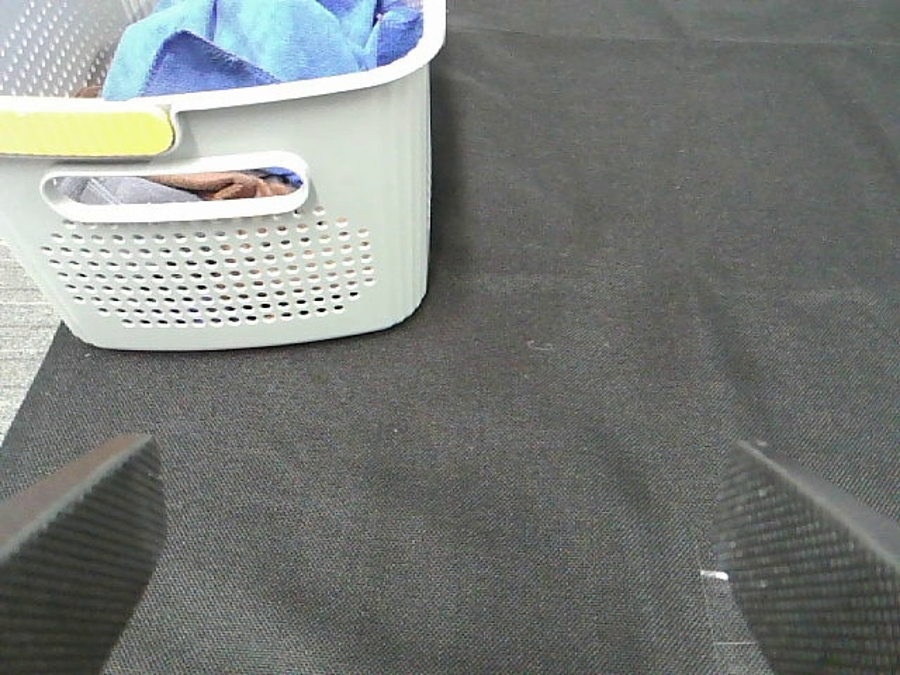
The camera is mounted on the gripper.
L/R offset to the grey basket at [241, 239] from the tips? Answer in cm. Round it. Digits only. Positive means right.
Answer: -10
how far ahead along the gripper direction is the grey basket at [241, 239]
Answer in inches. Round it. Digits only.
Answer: 10
